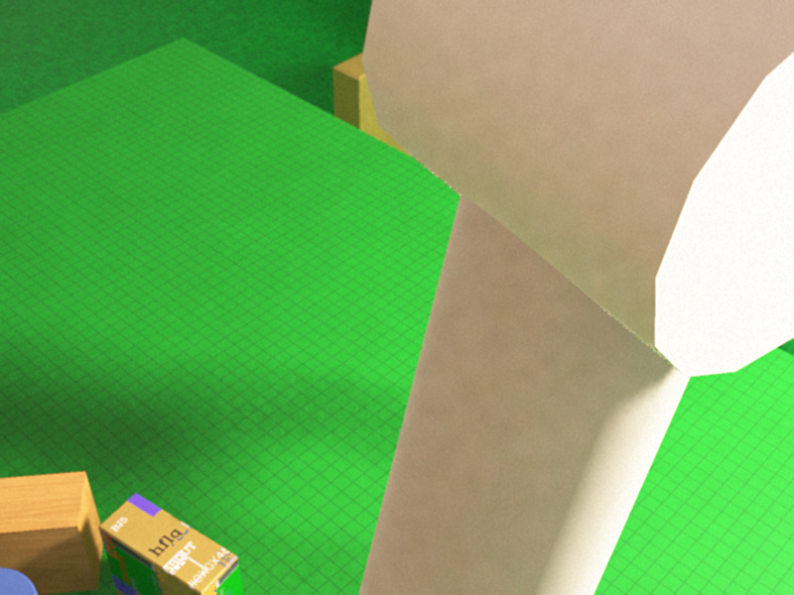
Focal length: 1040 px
[request] For this image, determine the depth of point 359,464.
[reply] 714mm.
[request] Estimate how far from the lens point 466,353 is.
[reply] 275mm.
[request] What's the camera depth reading for point 611,431?
[reply] 273mm.
